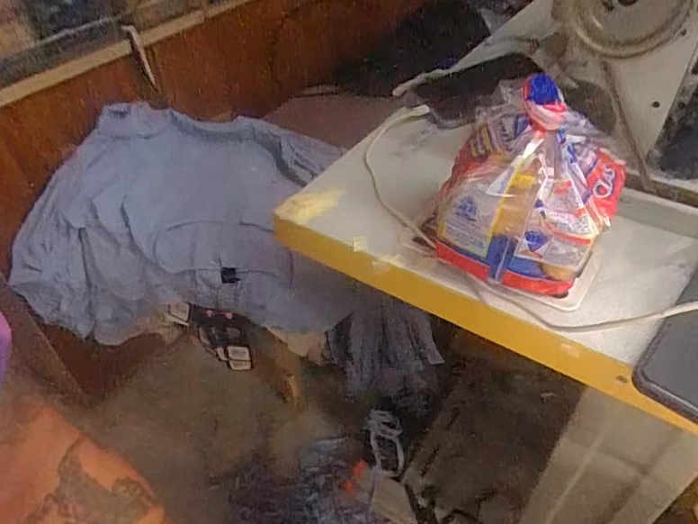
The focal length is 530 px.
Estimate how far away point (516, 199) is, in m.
0.342
